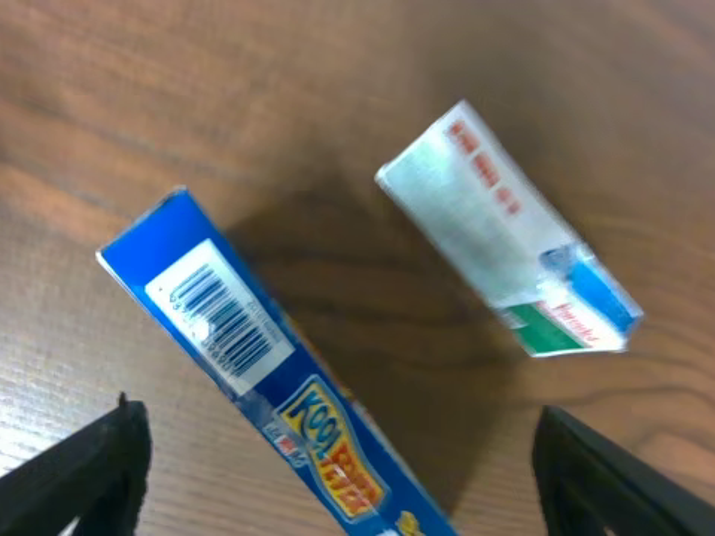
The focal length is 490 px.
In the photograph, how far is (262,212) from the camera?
22.1cm

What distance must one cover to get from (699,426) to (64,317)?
32.3cm

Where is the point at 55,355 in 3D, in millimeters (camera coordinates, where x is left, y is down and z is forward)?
(124, 36, 194)

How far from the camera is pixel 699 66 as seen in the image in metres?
0.30

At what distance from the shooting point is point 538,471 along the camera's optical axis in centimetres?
9.5

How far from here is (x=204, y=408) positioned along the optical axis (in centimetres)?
20.6

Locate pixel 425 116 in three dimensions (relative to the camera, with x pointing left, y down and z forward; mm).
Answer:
(-34, -77, 247)

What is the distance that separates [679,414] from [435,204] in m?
0.18

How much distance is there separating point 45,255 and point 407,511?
0.17 metres

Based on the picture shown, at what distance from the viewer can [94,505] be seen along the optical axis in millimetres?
78

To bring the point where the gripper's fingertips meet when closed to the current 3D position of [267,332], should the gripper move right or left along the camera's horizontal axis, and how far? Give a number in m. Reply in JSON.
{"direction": "left", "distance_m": 0.018}

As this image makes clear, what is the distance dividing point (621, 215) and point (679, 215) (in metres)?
0.04

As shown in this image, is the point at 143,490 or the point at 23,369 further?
the point at 23,369

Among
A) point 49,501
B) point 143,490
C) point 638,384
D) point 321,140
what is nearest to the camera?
point 49,501

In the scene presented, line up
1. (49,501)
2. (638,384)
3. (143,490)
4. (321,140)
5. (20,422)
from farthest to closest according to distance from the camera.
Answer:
(638,384) > (321,140) > (20,422) > (143,490) > (49,501)

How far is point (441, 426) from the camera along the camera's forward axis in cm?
23.1

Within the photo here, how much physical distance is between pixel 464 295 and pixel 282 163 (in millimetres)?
109

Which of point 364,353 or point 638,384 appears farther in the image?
point 638,384

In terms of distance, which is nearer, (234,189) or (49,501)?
(49,501)

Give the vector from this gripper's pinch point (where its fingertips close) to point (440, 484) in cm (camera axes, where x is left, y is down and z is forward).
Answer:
(-4.2, 6.7, 13.3)

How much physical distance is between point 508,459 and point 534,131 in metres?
0.17

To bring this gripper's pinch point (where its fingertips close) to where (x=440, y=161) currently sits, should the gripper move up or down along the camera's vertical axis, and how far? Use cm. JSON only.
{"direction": "up", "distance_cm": 7.7}

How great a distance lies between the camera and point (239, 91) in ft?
0.74

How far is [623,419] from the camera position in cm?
25.7

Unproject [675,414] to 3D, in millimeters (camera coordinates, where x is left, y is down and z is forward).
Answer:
(-172, 79, 265)

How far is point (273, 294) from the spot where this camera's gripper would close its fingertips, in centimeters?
13.0

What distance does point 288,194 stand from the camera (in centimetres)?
22.5
